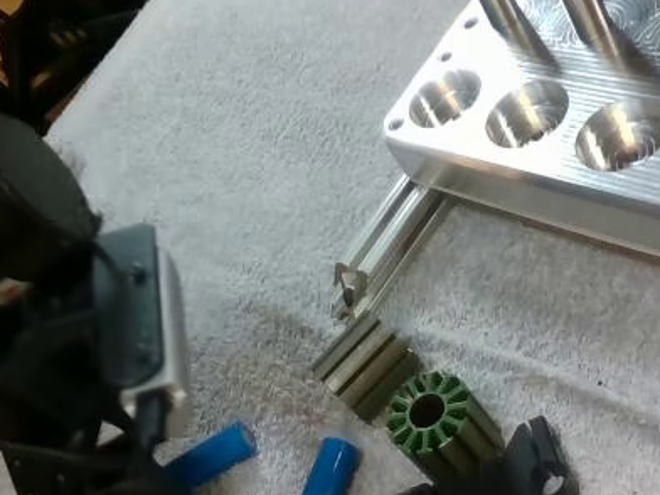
* **depth order the surface at column 628, row 467 vs the surface at column 300, row 164 - farther:** the surface at column 300, row 164
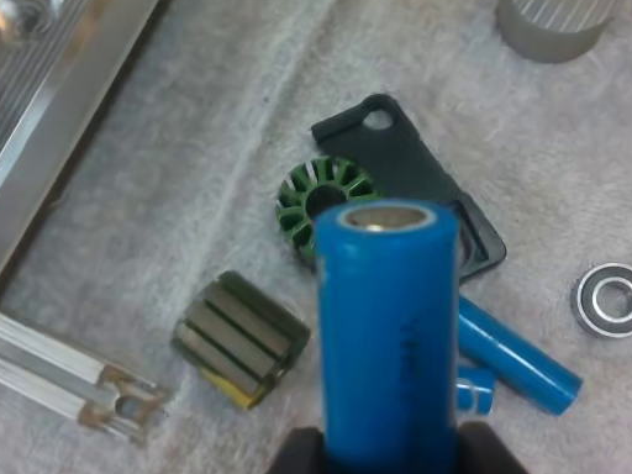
* **depth order the surface at column 543, row 77 vs the surface at column 198, row 317 - farther:** the surface at column 543, row 77
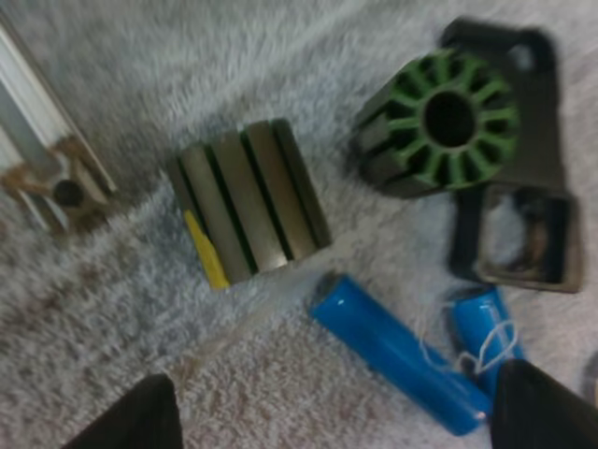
* **depth order the grooved olive block at column 248, row 202 vs the black bracket at column 518, row 215 - farther:** the black bracket
